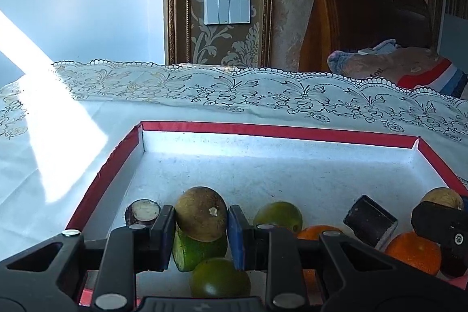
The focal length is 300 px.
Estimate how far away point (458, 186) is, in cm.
20.4
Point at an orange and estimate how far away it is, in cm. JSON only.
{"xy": [411, 249], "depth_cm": 15.0}
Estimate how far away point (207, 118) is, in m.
0.38
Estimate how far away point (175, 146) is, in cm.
30.3
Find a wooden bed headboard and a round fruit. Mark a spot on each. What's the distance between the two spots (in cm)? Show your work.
Wooden bed headboard: pixel (358, 10), depth ≈ 114.2 cm
Round fruit: pixel (200, 209), depth ≈ 14.4 cm
Gap in the image plane ≈ 93.9 cm
Depth gap = 114.2 - 14.4 = 99.8 cm
Total distance = sqrt(gap in the image plane^2 + depth gap^2) = sqrt(93.9^2 + 99.8^2) = 137.0 cm
